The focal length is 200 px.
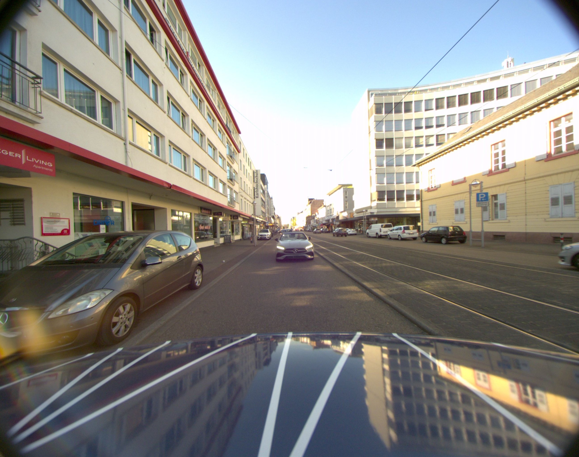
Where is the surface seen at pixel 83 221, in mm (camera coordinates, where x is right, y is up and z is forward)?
(-8752, 412, 8583)

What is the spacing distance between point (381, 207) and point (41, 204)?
39.5 metres

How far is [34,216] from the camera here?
527 cm

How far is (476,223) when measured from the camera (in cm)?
1765

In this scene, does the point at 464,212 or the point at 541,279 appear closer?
the point at 541,279

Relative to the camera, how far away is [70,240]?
612cm

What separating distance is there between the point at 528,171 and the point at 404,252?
11.1 meters

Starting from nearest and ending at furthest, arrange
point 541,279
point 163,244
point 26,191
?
point 163,244 < point 26,191 < point 541,279

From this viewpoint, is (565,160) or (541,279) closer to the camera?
(541,279)

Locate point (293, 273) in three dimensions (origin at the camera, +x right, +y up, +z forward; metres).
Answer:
(0.12, -1.60, 7.62)

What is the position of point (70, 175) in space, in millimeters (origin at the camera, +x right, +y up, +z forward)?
(-6299, 1579, 5820)

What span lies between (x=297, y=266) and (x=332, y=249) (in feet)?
20.1

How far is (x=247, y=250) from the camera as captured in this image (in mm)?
16526

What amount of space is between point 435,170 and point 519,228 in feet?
34.7

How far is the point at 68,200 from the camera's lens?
6.06 meters

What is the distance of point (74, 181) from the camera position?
628 centimetres

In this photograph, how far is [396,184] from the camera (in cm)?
3706

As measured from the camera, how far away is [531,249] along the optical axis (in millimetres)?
11944

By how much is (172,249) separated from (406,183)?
41.1 metres

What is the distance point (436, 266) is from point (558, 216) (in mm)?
11818

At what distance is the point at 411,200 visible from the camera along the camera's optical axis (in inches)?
1460

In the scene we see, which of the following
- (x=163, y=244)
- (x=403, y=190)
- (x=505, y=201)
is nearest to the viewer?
(x=163, y=244)

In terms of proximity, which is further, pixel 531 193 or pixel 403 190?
pixel 403 190
